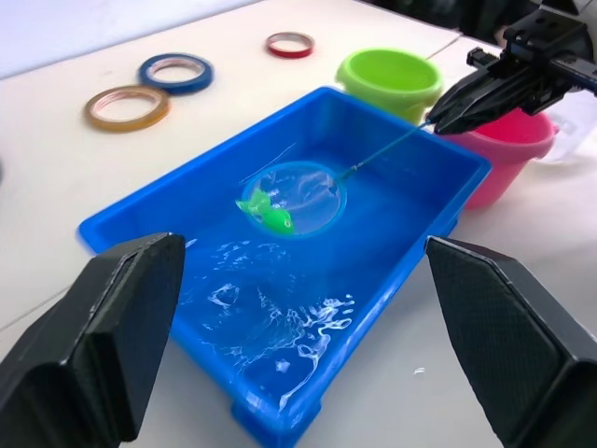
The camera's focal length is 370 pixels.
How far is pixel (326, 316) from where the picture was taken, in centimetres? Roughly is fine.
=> 28
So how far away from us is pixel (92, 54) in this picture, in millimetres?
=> 611
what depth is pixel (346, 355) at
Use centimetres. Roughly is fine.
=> 20
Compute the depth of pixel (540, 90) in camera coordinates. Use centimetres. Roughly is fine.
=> 24
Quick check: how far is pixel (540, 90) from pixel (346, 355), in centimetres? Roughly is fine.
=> 21
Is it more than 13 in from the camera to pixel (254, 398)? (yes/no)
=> No
